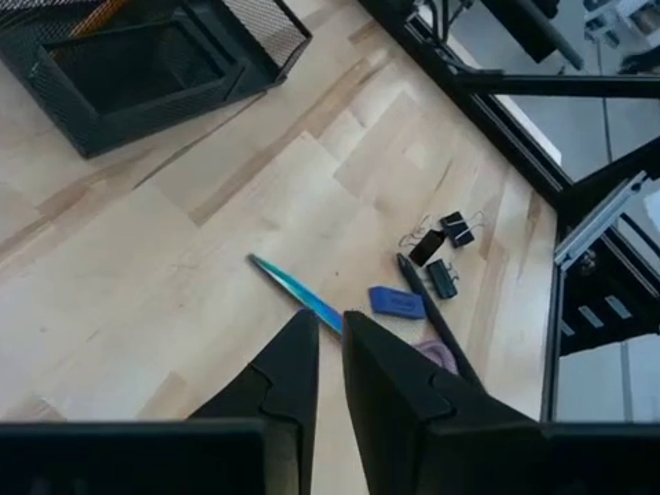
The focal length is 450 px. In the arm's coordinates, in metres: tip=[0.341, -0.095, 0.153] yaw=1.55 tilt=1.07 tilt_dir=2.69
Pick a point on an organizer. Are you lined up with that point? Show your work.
Organizer: at (127, 66)
Spot straight below the gripper: (126, 427)
Error right in the image ≈ -0.050 m
Error up in the image ≈ 0.218 m
Image right, in the arm's axes = (cos(yaw), sin(yaw)) = (cos(1.55), sin(1.55)) = (0.021, 1.000)
Image up, in the arm's axes = (-sin(yaw), cos(yaw)) = (-1.000, 0.021)
Move = error right * image right + error up * image up = -0.050 * (0.021, 1.000) + 0.218 * (-1.000, 0.021) = (-0.219, -0.045) m
Target = tip + move = (0.341, -0.095) + (-0.219, -0.045) = (0.122, -0.140) m
Length of the move = sqrt((-0.219)^2 + (-0.045)^2) = 0.224 m
Lined up (within 0.02 m)? 0.224 >= 0.02, so no
